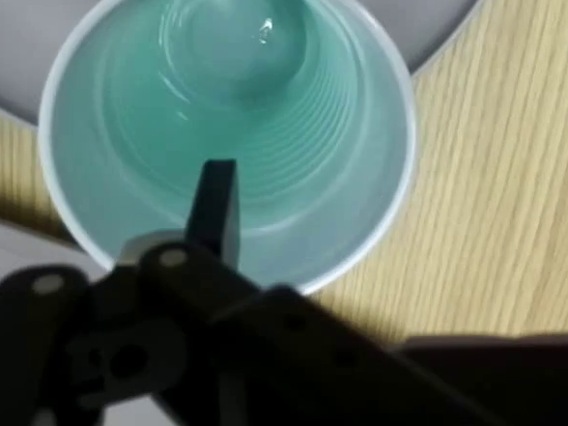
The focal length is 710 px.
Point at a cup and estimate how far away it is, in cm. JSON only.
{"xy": [251, 140], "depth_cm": 25.9}
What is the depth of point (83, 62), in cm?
17.9
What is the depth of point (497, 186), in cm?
31.7
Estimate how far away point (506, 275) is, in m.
0.333
